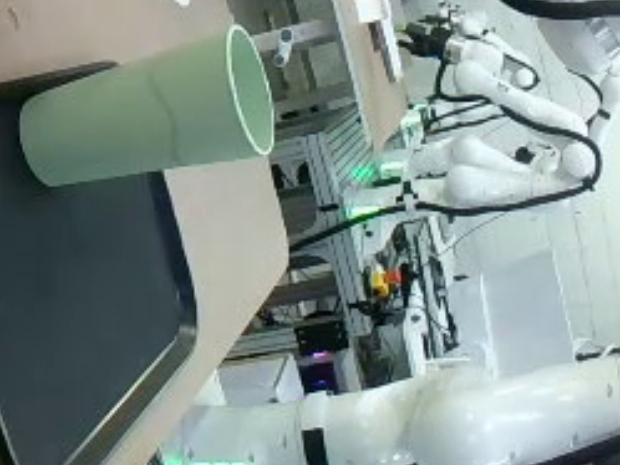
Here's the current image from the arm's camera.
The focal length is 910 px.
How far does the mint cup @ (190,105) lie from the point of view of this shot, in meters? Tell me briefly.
Measured from the camera, the mint cup @ (190,105) is 0.550 meters away.
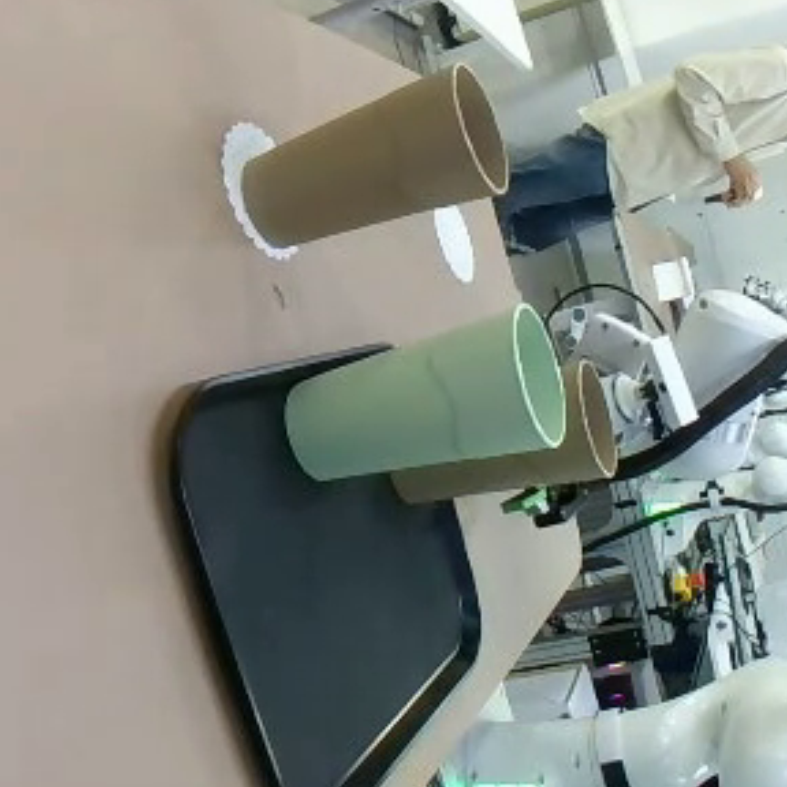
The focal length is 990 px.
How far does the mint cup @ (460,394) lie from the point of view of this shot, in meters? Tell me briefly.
Measured from the camera, the mint cup @ (460,394) is 0.553 meters away.
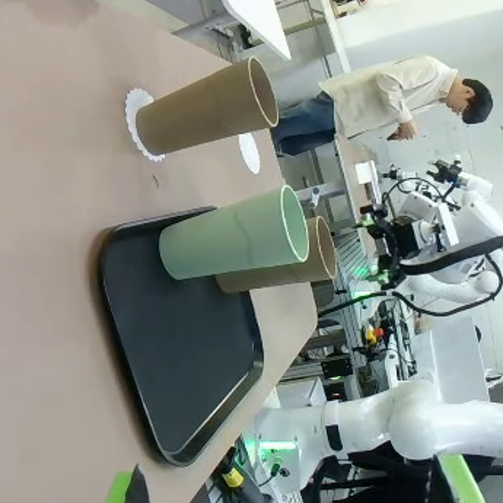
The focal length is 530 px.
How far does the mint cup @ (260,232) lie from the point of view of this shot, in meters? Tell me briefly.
Measured from the camera, the mint cup @ (260,232) is 0.549 meters away.
